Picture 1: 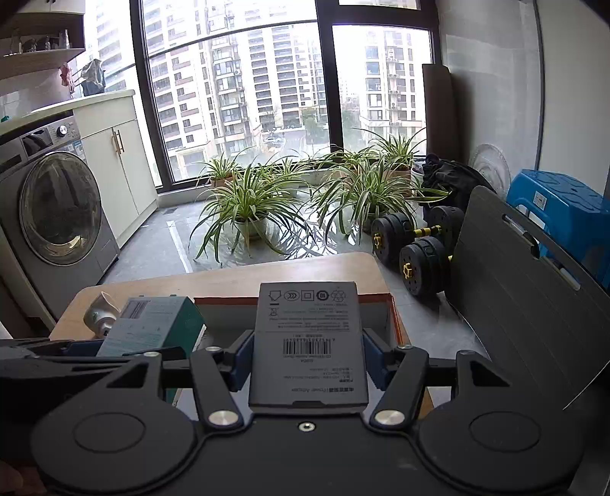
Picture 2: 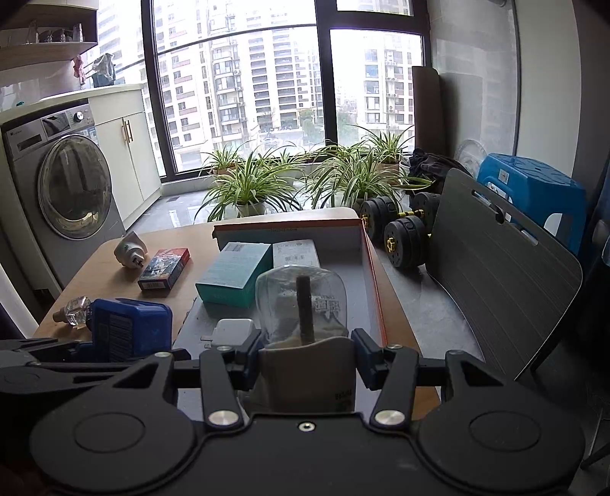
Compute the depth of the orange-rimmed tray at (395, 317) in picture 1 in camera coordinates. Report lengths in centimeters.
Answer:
26.8
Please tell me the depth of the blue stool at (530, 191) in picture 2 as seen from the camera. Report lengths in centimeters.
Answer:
50.2
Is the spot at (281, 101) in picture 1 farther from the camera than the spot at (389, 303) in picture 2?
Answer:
yes
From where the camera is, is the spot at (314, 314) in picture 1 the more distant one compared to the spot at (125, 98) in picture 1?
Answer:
no
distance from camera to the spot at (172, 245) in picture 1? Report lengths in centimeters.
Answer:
138.8
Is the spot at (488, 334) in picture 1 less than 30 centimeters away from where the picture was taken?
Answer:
no
